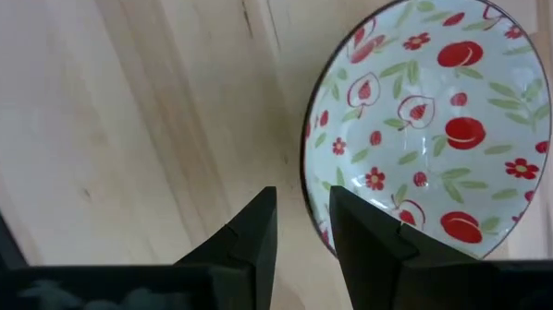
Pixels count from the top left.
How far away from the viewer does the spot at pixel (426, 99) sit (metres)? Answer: Approx. 0.156 metres.
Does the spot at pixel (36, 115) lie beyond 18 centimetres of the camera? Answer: No.
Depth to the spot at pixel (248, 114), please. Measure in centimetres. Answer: Approx. 15.5 centimetres.
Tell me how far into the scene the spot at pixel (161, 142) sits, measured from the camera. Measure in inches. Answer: Approx. 5.8 inches.
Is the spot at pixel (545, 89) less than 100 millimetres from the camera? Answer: No.
